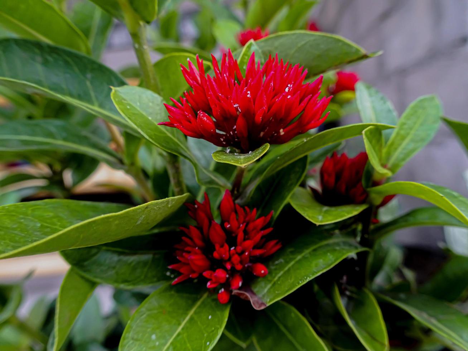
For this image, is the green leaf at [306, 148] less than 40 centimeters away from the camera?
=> Yep.
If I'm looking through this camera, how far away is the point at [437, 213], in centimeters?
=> Approx. 19.3 centimeters.
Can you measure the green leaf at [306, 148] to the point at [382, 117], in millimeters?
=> Approx. 76 millimeters.
